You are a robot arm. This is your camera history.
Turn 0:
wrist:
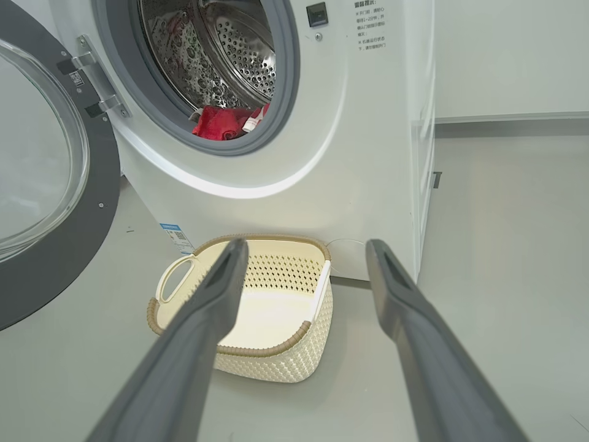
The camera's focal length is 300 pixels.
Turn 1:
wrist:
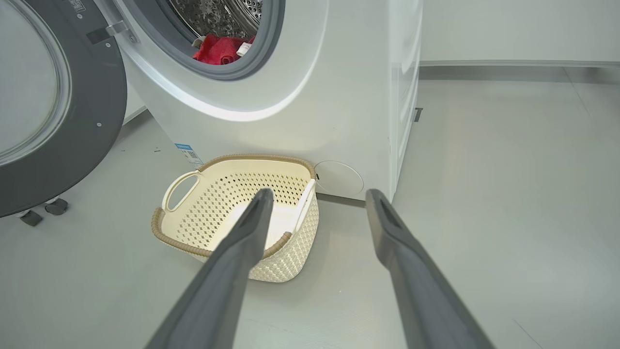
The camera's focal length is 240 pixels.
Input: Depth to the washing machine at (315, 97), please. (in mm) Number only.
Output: 379
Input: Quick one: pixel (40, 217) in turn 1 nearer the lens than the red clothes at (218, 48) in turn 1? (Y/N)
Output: N
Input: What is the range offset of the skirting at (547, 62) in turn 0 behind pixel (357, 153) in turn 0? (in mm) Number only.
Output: 329
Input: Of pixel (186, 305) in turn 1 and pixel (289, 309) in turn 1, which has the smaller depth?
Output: pixel (186, 305) in turn 1
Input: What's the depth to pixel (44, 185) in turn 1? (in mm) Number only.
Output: 386
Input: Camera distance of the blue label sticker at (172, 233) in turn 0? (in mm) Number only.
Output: 713
